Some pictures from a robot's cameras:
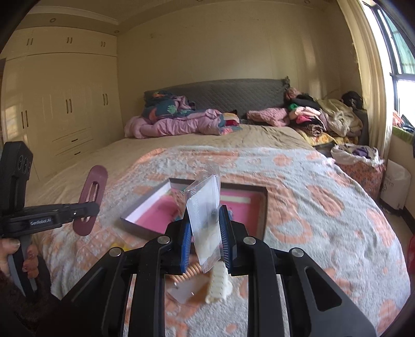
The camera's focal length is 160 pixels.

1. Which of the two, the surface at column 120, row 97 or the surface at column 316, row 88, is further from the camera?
The surface at column 120, row 97
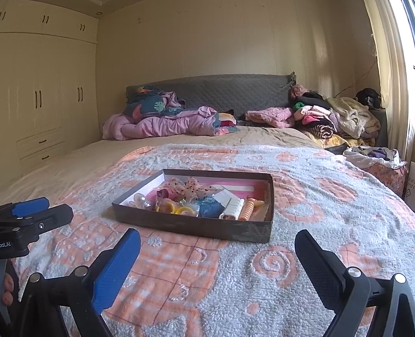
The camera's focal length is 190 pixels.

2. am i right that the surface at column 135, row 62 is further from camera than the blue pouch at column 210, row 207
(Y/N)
Y
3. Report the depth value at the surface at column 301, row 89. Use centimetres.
Around 178 centimeters
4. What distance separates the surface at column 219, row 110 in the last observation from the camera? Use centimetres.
Around 212 centimeters
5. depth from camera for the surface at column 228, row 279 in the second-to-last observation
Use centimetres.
Around 19 centimeters
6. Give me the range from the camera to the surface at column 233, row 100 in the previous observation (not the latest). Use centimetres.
Around 193 centimeters
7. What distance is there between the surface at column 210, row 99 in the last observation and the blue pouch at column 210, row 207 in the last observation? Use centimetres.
Around 200 centimeters
